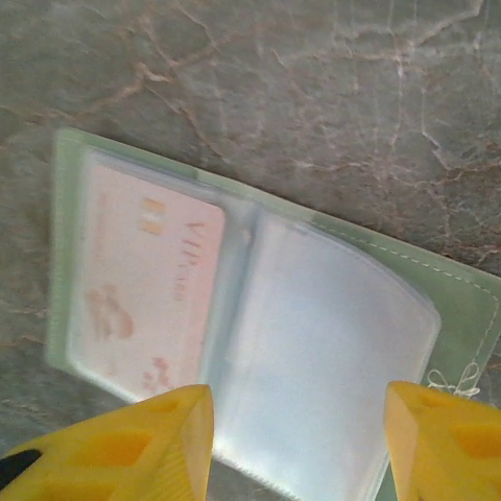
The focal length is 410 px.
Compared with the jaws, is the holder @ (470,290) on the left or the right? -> right
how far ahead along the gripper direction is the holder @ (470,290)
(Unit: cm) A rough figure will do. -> 3 centimetres
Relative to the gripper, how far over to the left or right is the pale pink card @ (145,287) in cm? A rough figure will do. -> left 5 centimetres
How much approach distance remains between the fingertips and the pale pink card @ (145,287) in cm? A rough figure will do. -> 6 centimetres
